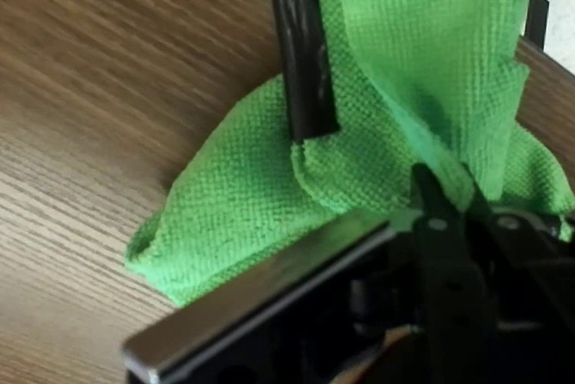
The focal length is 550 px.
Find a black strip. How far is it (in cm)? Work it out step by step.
Location: (312, 113)
Edge pixels: (283, 62), (327, 55)
Span in the image = sqrt((327 - 283)**2 + (62 - 55)**2) = 45 px
True span ~ 1.5 cm
Distance from the camera = focal length * true span / span in the image = 550 * 1.5 / 45 = 18.3 cm
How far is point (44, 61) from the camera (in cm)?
18.7
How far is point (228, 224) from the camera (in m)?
0.187
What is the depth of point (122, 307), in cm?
23.4
